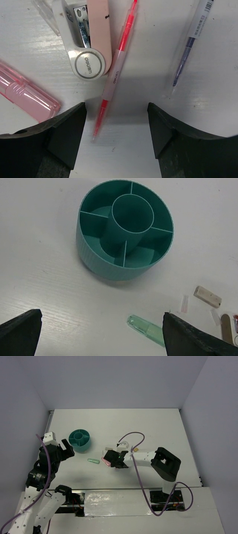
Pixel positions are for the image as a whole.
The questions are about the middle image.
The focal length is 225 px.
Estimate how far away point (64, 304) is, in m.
0.381
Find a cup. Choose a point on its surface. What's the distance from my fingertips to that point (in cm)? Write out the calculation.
Where the fingertips would meet: pixel (100, 316), depth ~ 14.9 cm
Cup: pixel (98, 261), depth ~ 32.5 cm
Forward = object depth - fingertip depth = 32.5 - 14.9 = 17.6 cm
Right of the fingertips ~ -1.0 cm
Down from the fingertips ~ -6.0 cm
Straight-line distance = sqrt(forward**2 + right**2 + down**2) = sqrt(17.6**2 + (-1.0)**2 + (-6.0)**2) = 18.6 cm
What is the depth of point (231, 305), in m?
0.451
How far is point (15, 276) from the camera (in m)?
0.374
